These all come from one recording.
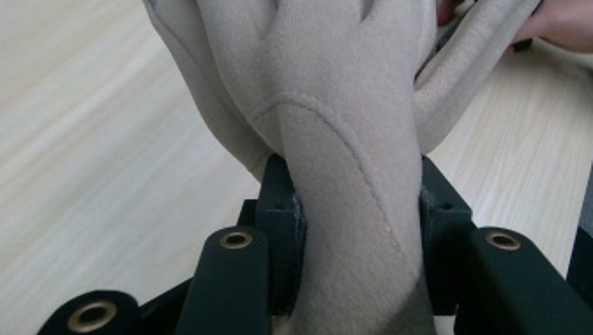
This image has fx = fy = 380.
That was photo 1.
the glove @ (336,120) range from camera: 8.4 centimetres.
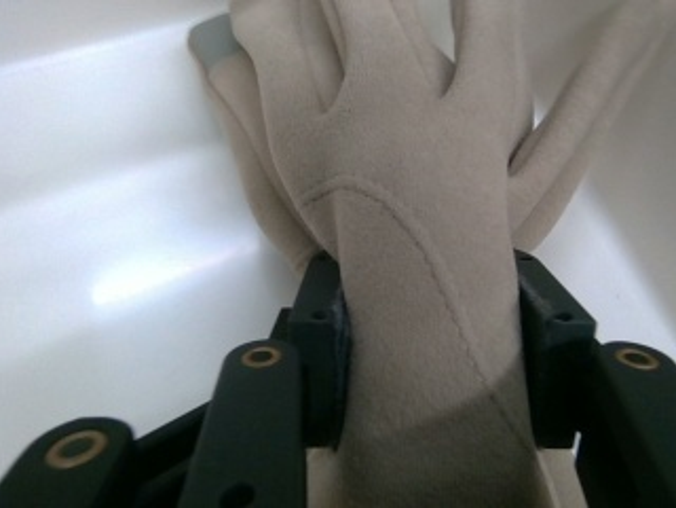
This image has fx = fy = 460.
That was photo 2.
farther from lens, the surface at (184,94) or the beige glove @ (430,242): The surface at (184,94).
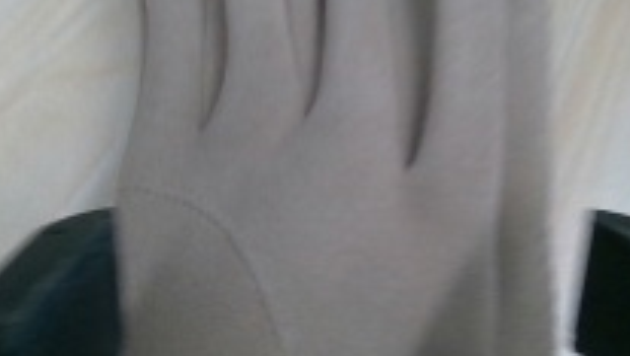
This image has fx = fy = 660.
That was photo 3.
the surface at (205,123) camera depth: 16.4 centimetres.
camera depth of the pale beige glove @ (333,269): 13.9 centimetres.
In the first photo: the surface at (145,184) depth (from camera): 26.3 centimetres.
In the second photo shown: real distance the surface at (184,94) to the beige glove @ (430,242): 12.4 centimetres.
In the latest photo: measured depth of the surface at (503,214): 15.3 centimetres.
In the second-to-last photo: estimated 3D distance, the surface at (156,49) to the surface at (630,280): 19.3 centimetres.
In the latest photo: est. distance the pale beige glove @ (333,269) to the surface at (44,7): 10.6 centimetres.
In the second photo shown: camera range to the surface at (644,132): 15.2 centimetres.
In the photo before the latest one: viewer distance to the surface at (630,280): 16.2 centimetres.
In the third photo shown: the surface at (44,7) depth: 17.6 centimetres.
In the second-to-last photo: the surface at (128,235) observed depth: 15.6 centimetres.
